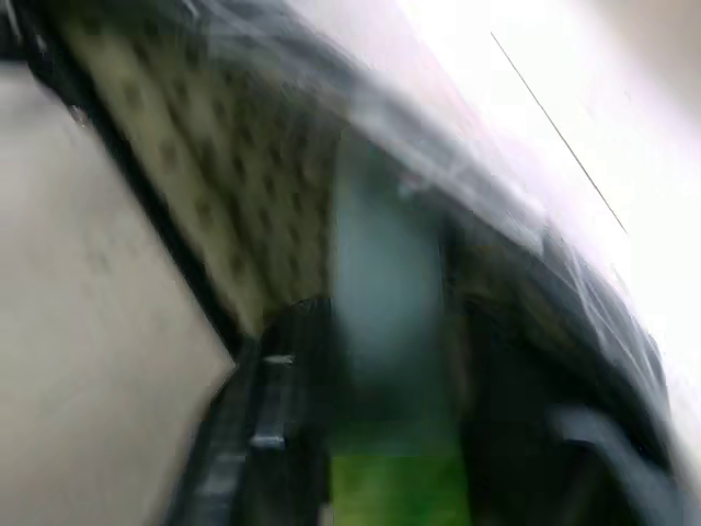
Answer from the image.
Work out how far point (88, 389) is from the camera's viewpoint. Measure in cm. 14.1 centimeters
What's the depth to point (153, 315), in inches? 5.7 inches
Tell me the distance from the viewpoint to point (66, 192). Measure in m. 0.149 meters
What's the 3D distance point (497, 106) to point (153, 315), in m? 0.158 meters
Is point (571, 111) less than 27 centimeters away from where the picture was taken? yes
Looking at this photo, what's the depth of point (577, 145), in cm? 18.4 centimeters
